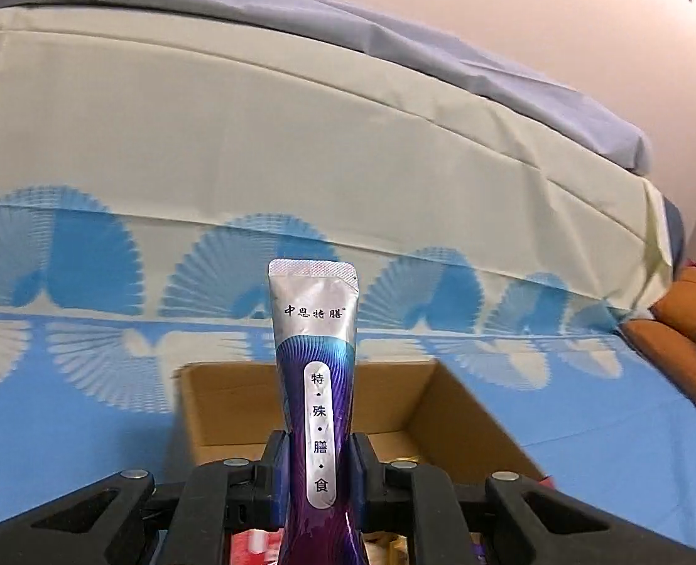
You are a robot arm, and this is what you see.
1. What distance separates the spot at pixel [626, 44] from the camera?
Looks like 1.008m.
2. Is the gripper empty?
No, it is holding a slim packet.
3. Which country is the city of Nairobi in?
Nairobi is in Kenya.
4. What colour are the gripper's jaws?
The gripper's jaws are black.
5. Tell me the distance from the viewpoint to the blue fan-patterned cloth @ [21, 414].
0.392m from the camera.
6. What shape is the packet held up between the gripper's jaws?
A long, narrow stick
